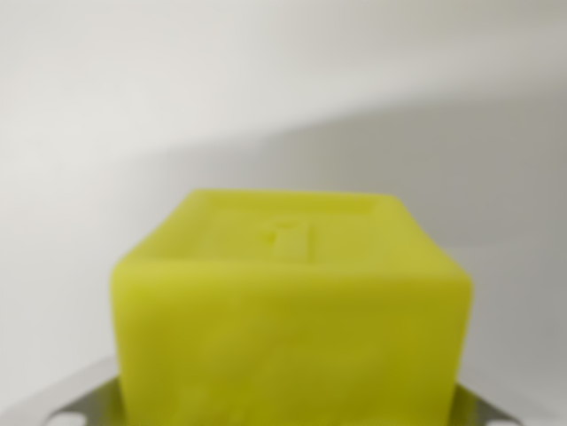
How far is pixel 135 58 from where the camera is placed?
0.555ft

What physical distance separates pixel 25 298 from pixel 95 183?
0.211 feet

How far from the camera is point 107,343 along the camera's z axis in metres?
0.206

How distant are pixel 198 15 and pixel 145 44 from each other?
0.075 ft

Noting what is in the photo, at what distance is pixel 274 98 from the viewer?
0.568 feet

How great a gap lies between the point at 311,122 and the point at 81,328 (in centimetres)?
13.7

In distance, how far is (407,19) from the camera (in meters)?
0.164

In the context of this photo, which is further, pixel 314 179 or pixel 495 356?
pixel 495 356

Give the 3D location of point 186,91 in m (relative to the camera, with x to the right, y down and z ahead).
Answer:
(-0.040, -0.047, 0.173)

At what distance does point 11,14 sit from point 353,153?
13.7 cm

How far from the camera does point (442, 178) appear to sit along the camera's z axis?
182 millimetres

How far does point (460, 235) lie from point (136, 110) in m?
0.140

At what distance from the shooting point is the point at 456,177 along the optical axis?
0.181m

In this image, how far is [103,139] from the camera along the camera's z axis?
0.586 ft

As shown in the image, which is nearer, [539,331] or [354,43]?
[354,43]

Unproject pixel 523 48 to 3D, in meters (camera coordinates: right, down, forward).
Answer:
(0.086, -0.061, 0.166)

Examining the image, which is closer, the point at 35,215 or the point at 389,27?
the point at 389,27

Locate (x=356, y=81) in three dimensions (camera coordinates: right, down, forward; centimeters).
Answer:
(2.5, -5.0, 17.1)

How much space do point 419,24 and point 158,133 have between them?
107 millimetres

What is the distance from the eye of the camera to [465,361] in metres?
0.206

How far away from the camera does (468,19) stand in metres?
0.164
